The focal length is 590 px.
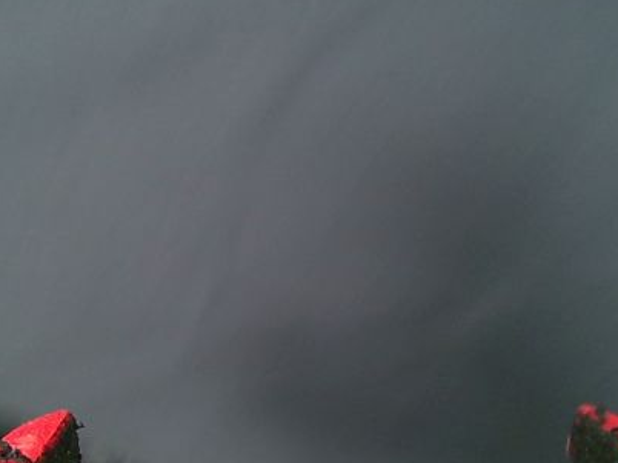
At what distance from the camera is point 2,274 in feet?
0.651

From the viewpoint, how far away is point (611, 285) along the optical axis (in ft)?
0.634

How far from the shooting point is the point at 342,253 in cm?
19.3

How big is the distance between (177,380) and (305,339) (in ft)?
0.159

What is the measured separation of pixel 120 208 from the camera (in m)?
0.192

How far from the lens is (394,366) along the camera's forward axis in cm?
20.3

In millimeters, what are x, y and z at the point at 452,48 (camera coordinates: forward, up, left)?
(175, 52, -41)

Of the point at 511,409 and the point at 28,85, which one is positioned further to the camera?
the point at 511,409

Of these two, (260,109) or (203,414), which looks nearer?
(260,109)

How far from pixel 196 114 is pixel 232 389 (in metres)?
0.096

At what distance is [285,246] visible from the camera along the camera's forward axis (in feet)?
0.634

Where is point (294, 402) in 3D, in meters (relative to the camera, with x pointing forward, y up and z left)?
(0.207, -0.061, 0.005)

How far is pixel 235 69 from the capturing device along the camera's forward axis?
182mm

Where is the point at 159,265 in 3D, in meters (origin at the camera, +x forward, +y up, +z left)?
(0.198, -0.012, 0.051)

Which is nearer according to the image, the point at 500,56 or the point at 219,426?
the point at 500,56

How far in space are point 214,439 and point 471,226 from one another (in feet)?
0.384

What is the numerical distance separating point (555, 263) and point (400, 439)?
80 millimetres

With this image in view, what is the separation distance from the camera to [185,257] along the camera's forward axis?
0.196 metres

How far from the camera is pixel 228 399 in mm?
207

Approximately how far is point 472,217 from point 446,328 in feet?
0.127

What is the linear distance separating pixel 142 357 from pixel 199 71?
0.099 meters
